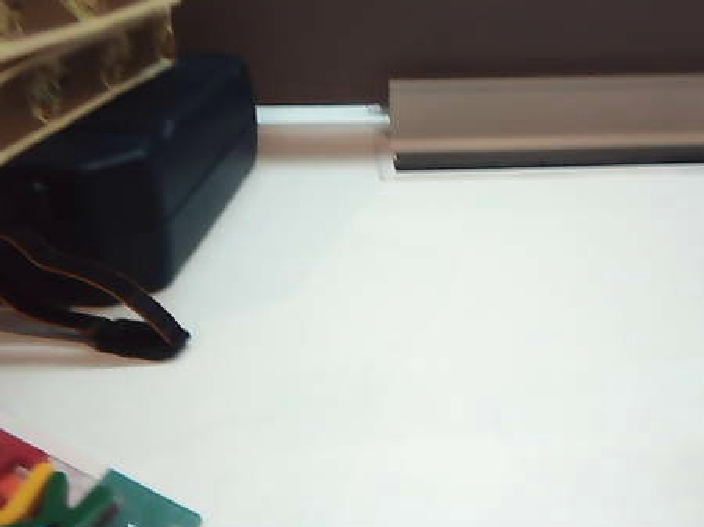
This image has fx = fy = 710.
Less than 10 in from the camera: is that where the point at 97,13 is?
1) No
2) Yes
1)
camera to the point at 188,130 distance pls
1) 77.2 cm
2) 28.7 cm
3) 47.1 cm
3)
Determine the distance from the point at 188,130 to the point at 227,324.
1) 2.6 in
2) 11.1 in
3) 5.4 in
3)
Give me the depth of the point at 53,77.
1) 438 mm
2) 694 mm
1)
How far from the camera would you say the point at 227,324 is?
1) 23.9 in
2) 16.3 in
2)
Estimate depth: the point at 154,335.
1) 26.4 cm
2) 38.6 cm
2)
